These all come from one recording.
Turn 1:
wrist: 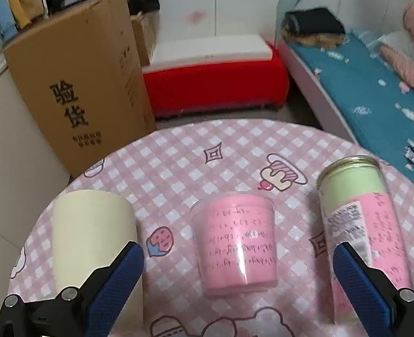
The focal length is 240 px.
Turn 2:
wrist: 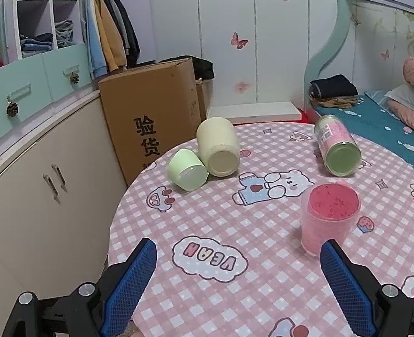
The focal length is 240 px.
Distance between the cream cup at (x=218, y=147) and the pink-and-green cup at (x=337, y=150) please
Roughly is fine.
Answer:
0.20 m
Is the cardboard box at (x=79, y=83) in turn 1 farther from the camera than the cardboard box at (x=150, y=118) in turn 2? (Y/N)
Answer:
N
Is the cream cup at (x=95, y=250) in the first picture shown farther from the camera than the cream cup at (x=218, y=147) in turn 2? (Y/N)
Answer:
N
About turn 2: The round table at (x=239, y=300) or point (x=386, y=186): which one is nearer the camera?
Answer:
The round table at (x=239, y=300)
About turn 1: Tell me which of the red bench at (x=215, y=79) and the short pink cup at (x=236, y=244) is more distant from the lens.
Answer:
The red bench
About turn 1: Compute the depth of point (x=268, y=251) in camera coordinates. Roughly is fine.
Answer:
0.15 m
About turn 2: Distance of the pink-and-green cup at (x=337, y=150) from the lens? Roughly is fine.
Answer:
0.35 m
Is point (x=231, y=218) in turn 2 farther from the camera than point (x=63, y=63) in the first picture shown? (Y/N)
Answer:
N
